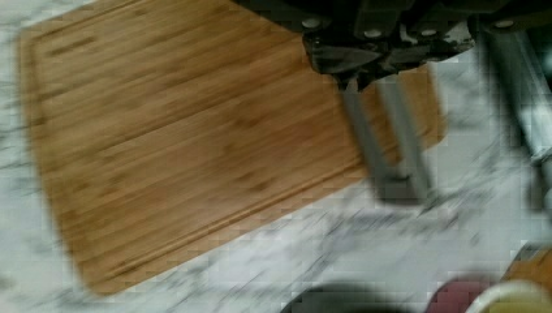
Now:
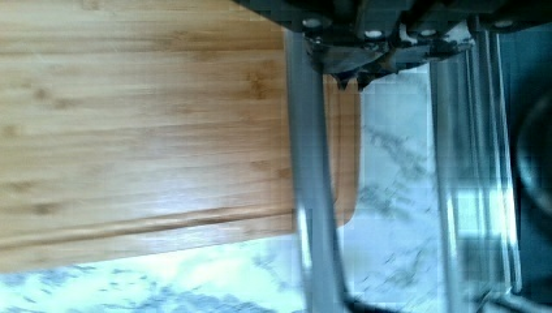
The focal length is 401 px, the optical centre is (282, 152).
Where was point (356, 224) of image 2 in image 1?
[448, 141]
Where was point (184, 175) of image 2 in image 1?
[333, 141]
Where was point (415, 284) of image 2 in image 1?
[496, 171]
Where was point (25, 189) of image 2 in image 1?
[249, 177]
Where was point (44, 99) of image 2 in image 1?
[241, 122]
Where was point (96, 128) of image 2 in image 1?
[275, 129]
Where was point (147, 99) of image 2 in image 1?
[297, 103]
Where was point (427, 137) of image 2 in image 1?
[472, 71]
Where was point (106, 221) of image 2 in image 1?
[299, 181]
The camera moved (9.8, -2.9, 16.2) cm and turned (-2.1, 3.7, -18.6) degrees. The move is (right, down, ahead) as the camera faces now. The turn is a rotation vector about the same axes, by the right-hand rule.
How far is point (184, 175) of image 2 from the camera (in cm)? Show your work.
Match in image 1: (333, 141)
Lens distortion: small
With the camera's turn undone = (333, 141) rotated by (2.1, -3.7, 18.6) degrees = (311, 139)
Shift in x = 311 - 184 = 127 px
Pixels from centre = 311 - 282 = 29 px
Depth = (focal length * move right - pixels from centre * move ahead) / shift = (401 * 9.8 - 29 * 16.2) / 127 = (3929.8 - 469.8) / 127 = 3460 / 127 = 27.2 cm
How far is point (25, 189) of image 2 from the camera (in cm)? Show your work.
Match in image 1: (249, 177)
Lens distortion: small
With the camera's turn undone = (249, 177) rotated by (2.1, -3.7, 18.6) degrees = (219, 147)
Shift in x = 219 - 25 = 194 px
Pixels from centre = 219 - 282 = -63 px
Depth = (focal length * move right - pixels from centre * move ahead) / shift = (401 * 9.8 - (-63) * 16.2) / 194 = (3929.8 - (-1020.6)) / 194 = 4950.4 / 194 = 25.5 cm
